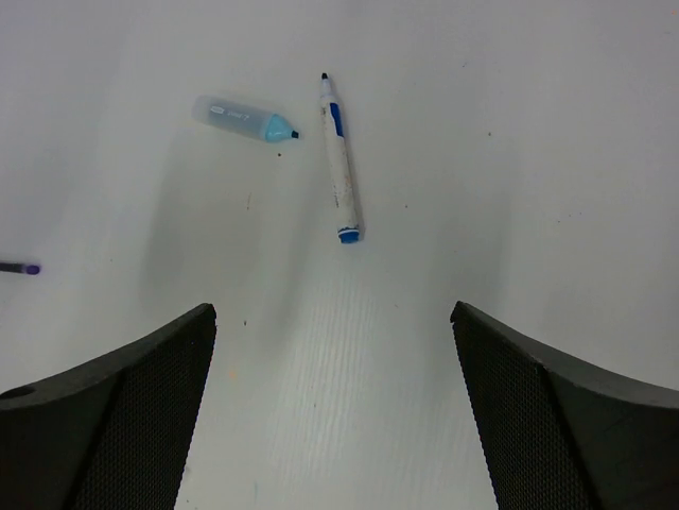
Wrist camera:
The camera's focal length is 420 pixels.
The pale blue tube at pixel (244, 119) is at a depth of 33.9cm.
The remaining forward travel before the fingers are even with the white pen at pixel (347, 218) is 13.6cm.
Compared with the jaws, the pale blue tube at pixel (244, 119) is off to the left.
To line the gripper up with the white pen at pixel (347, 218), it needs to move 1.0cm to the right.
